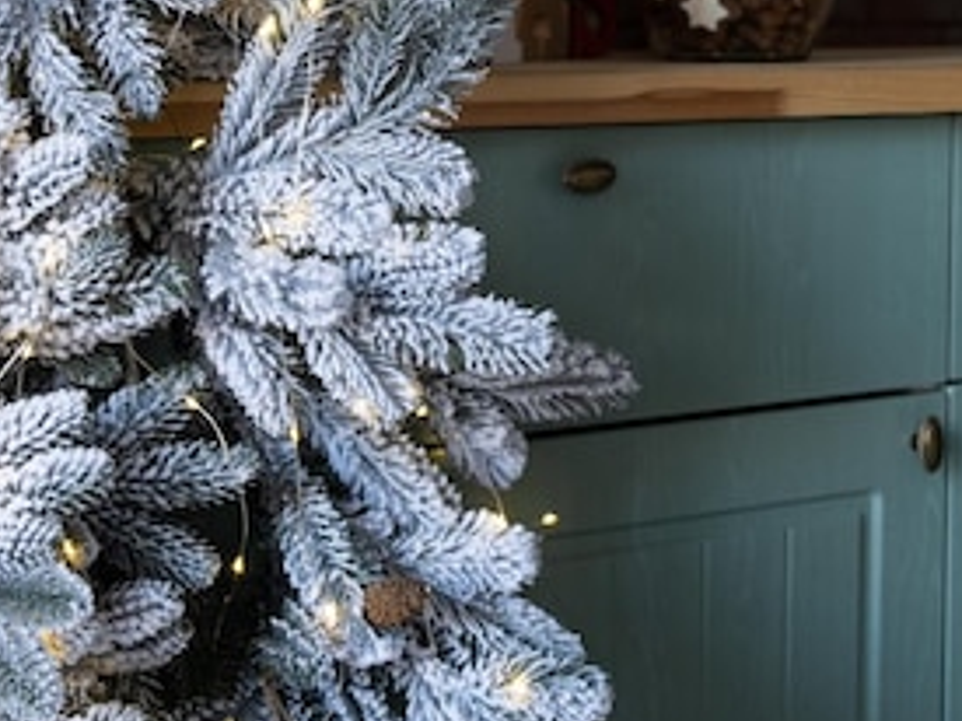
How much more distant than the surface at 29,481 is the surface at 834,236?
A. 0.8 ft
B. 1.4 ft
-> B.
Find the real distance, not the image one, between the surface at 834,236 and the cabinet drawer at 732,253.
A. 0.4 ft
B. 0.1 ft
C. 0.2 ft
D. 0.3 ft
-> D.
Which is closer: the surface at 771,253, the surface at 330,442?
A. the surface at 330,442
B. the surface at 771,253
-> A.
How long would a straight line from the surface at 330,442 to the surface at 771,253 be?
A. 1.3 ft
B. 4.0 ft
C. 2.3 ft
D. 0.8 ft
-> A.
What is the depth value of the cabinet drawer at 732,253?
A. 21.5 ft
B. 6.7 ft
C. 12.0 ft
D. 38.5 ft
-> B.
